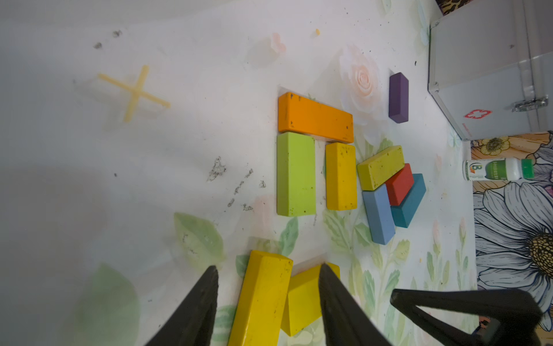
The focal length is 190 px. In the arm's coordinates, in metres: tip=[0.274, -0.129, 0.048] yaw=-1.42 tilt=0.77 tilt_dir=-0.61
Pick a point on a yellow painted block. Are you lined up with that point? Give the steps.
Yellow painted block: pixel (260, 309)
Going straight down, the gripper lands at: (234, 250)
Gap right in the picture ≈ 0.012 m
Gap up in the picture ≈ -0.033 m
Picture right, in the arm's axes = (cos(yaw), sin(yaw)) = (cos(-1.42), sin(-1.42)) = (0.150, -0.989)
Picture up, in the arm's axes = (-sin(yaw), cos(yaw)) = (0.989, 0.150)
Move = gap right × picture right + gap up × picture up = 0.012 × (0.150, -0.989) + (-0.033) × (0.989, 0.150) = (-0.031, -0.017) m
Goal = tip + move = (0.274, -0.129) + (-0.031, -0.017) = (0.243, -0.146) m
Distance to move = √((-0.031)² + (-0.017)²) = 0.035 m
Lined up (within 0.02 m)? 0.035 ≥ 0.02, so no
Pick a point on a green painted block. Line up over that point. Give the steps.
Green painted block: pixel (296, 202)
Going straight down, the gripper lands at: (234, 250)
Gap right in the picture ≈ 0.044 m
Gap up in the picture ≈ 0.029 m
Picture right, in the arm's axes = (cos(yaw), sin(yaw)) = (cos(-1.42), sin(-1.42)) = (0.150, -0.989)
Picture up, in the arm's axes = (-sin(yaw), cos(yaw)) = (0.989, 0.150)
Move = gap right × picture right + gap up × picture up = 0.044 × (0.150, -0.989) + 0.029 × (0.989, 0.150) = (0.035, -0.039) m
Goal = tip + move = (0.274, -0.129) + (0.035, -0.039) = (0.309, -0.168) m
Distance to move = √(0.035² + (-0.039)²) = 0.052 m
Lined up before the move (within 0.02 m)? 0.052 ≥ 0.02, so no
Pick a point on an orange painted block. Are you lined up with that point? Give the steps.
Orange painted block: pixel (306, 117)
Going straight down, the gripper lands at: (234, 250)
Gap right in the picture ≈ 0.058 m
Gap up in the picture ≈ 0.093 m
Picture right, in the arm's axes = (cos(yaw), sin(yaw)) = (cos(-1.42), sin(-1.42)) = (0.150, -0.989)
Picture up, in the arm's axes = (-sin(yaw), cos(yaw)) = (0.989, 0.150)
Move = gap right × picture right + gap up × picture up = 0.058 × (0.150, -0.989) + 0.093 × (0.989, 0.150) = (0.101, -0.043) m
Goal = tip + move = (0.274, -0.129) + (0.101, -0.043) = (0.375, -0.172) m
Distance to move = √(0.101² + (-0.043)²) = 0.110 m
Lined up (within 0.02 m)? 0.110 ≥ 0.02, so no
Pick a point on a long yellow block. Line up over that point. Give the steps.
Long yellow block: pixel (381, 166)
Going straight down, the gripper lands at: (234, 250)
Gap right in the picture ≈ 0.178 m
Gap up in the picture ≈ 0.059 m
Picture right, in the arm's axes = (cos(yaw), sin(yaw)) = (cos(-1.42), sin(-1.42)) = (0.150, -0.989)
Picture up, in the arm's axes = (-sin(yaw), cos(yaw)) = (0.989, 0.150)
Move = gap right × picture right + gap up × picture up = 0.178 × (0.150, -0.989) + 0.059 × (0.989, 0.150) = (0.085, -0.167) m
Goal = tip + move = (0.274, -0.129) + (0.085, -0.167) = (0.359, -0.296) m
Distance to move = √(0.085² + (-0.167)²) = 0.187 m
Lined up before the move (within 0.02 m)? 0.187 ≥ 0.02, so no
